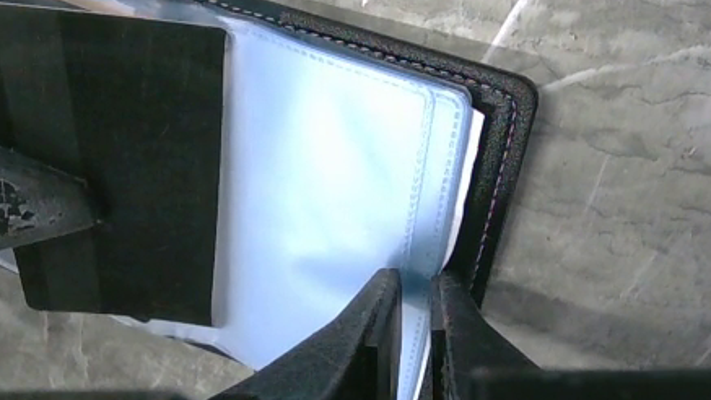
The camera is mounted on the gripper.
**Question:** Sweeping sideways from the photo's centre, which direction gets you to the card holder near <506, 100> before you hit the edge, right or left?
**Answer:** Right

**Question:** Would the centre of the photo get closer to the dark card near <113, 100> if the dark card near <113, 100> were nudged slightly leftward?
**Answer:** No

